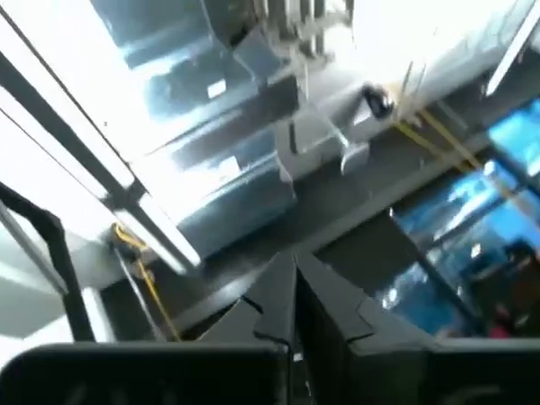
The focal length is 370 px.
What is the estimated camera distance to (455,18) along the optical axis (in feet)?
8.19

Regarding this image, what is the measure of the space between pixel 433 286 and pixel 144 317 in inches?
92.23

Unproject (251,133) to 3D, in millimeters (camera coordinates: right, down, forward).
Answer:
(-120, -445, 2353)

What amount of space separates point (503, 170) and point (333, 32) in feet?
6.75

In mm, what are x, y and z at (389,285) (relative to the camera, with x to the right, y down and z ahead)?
(991, 685, 3034)

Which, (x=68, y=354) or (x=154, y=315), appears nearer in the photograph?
(x=68, y=354)

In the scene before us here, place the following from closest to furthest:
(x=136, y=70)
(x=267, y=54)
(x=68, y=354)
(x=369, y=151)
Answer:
(x=68, y=354) < (x=136, y=70) < (x=267, y=54) < (x=369, y=151)

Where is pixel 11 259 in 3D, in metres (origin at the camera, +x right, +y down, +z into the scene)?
(-1.240, 0.273, 1.709)

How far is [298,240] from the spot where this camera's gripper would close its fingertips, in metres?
3.07

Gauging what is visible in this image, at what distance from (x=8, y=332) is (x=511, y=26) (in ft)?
13.01

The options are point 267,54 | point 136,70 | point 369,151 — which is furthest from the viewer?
point 369,151

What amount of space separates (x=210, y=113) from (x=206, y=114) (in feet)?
0.09

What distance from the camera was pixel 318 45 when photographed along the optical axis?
84.54 inches

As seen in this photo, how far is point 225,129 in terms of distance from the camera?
222.2 centimetres

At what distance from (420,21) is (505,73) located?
1.56m

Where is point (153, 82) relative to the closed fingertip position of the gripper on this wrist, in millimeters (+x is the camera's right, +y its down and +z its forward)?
(-575, -601, 1650)

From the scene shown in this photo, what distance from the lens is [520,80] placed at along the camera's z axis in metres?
3.34

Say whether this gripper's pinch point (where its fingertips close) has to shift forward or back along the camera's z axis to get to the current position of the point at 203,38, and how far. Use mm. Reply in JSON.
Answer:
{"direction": "forward", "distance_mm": 1604}

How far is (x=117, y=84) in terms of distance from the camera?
1.68m

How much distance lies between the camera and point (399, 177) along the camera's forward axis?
10.551 ft

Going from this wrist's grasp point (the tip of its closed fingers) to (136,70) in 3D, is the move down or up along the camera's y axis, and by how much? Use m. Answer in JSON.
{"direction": "up", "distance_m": 0.629}

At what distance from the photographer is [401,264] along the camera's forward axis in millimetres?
3057

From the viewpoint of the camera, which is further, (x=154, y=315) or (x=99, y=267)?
(x=154, y=315)

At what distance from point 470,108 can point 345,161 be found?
4.033ft

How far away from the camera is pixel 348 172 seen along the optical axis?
3281 millimetres

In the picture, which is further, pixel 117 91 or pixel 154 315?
pixel 154 315

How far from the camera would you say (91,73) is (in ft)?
5.16
